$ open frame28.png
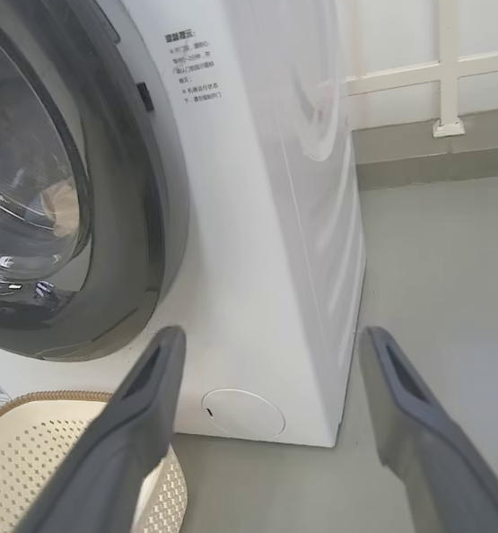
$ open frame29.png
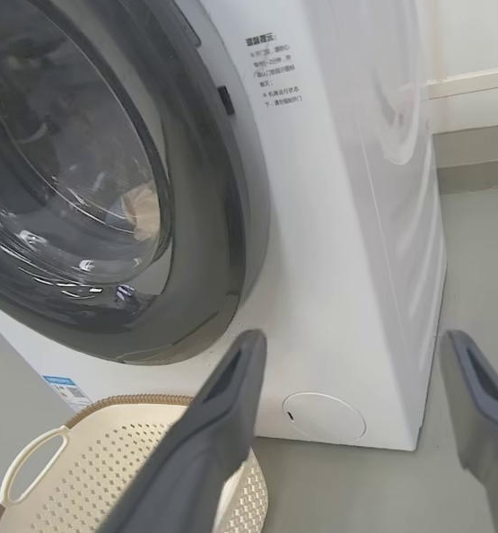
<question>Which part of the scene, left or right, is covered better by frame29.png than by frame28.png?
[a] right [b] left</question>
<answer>b</answer>
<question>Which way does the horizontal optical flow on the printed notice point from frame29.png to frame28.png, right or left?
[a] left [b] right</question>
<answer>a</answer>
